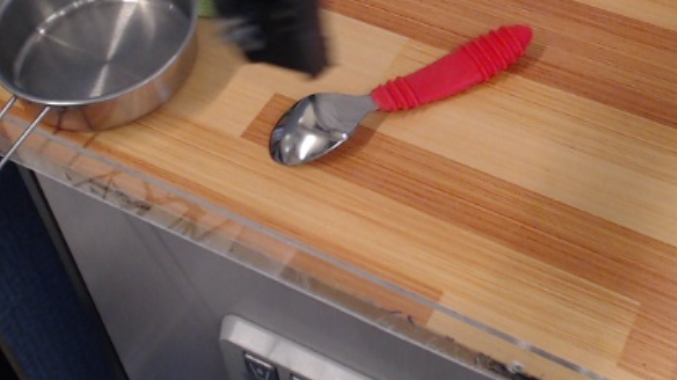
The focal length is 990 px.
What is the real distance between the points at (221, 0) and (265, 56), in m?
0.038
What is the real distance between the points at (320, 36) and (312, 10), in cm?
1.7
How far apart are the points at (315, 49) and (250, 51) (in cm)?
2.7
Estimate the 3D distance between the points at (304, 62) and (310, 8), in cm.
2.5
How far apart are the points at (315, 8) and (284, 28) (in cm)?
0.9
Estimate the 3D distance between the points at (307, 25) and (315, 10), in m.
0.005
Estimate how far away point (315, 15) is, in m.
0.258
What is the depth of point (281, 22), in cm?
25.3
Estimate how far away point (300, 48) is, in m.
0.262
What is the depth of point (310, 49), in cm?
26.6
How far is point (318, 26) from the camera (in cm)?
26.4
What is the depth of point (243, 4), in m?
0.239
